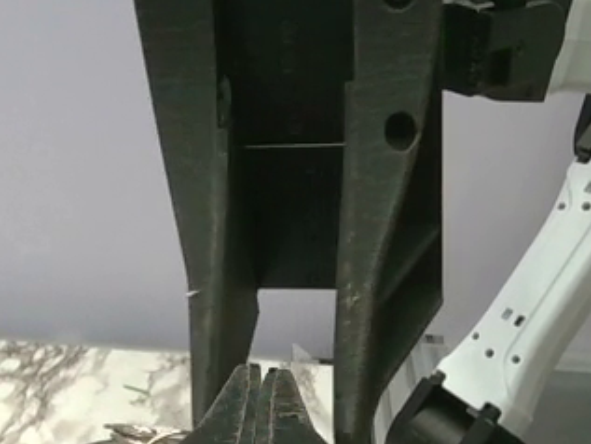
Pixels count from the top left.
The z-distance from the camera to the surface at (368, 28) is 18.2 cm.
The camera is separated from the surface at (575, 241) by 49.1 cm.
The surface at (351, 293) sits 17.2 cm from the camera.
The segment joining the surface at (504, 424) and the surface at (347, 88) has a length of 35.7 cm.
